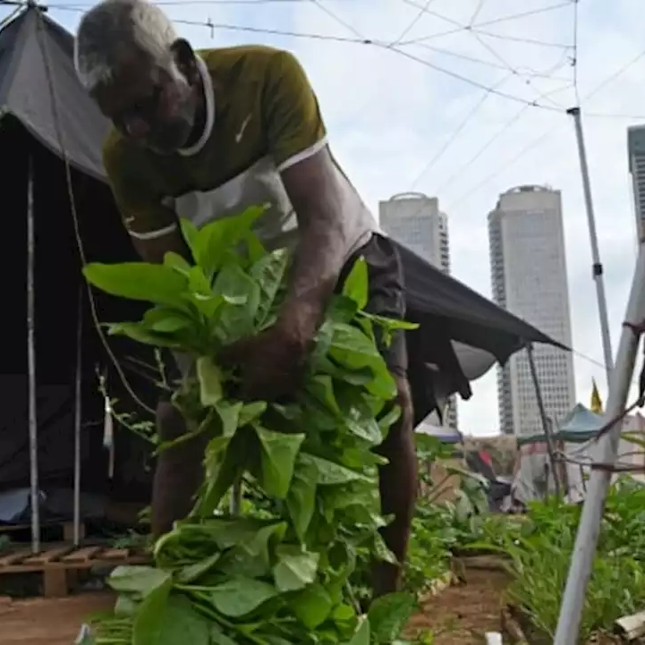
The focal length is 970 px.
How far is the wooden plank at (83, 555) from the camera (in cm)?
367.8
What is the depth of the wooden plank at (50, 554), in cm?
370.9
